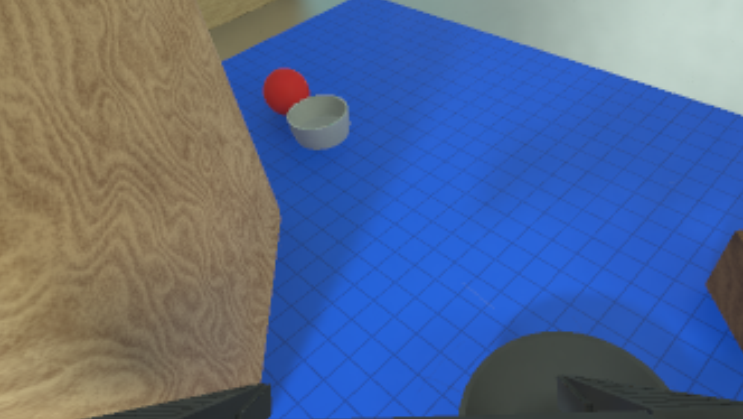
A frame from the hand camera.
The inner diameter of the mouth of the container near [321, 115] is 0.047 m.
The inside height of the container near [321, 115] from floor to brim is 0.018 m.
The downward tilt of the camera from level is 43 deg.
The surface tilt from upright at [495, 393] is 39 deg.
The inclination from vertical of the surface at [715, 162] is 90 deg.
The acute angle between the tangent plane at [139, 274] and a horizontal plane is 90 deg.
